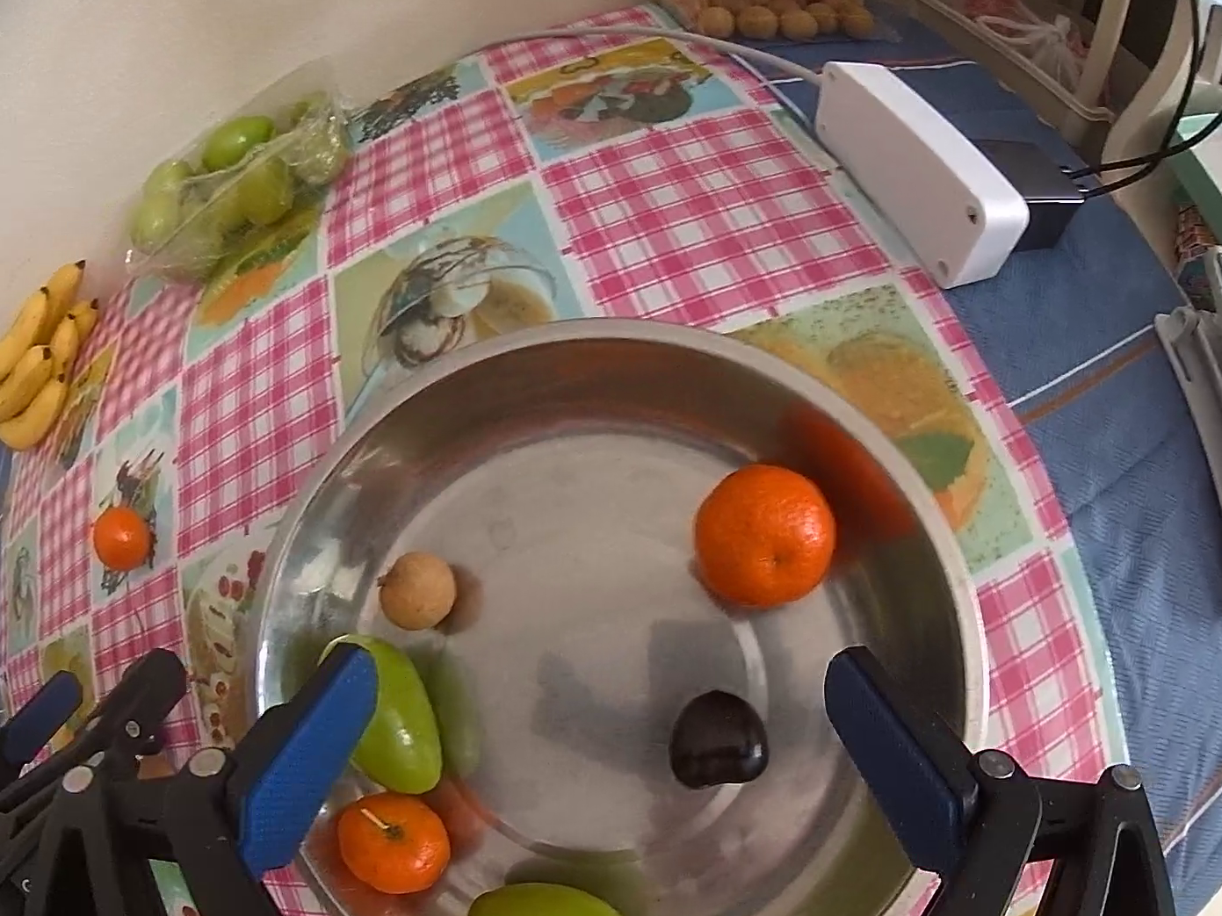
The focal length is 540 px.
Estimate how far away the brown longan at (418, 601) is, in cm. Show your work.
Actual size ≈ 2.6 cm
Endpoints: (418, 551), (418, 631)
Size in pixels = 631 - 551 = 80 px
Depth = focal length * actual size / size in pixels = 540 * 2.6 / 80 = 17.6 cm
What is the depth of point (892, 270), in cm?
18.7
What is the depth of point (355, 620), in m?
0.18
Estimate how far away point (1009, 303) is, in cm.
17.2
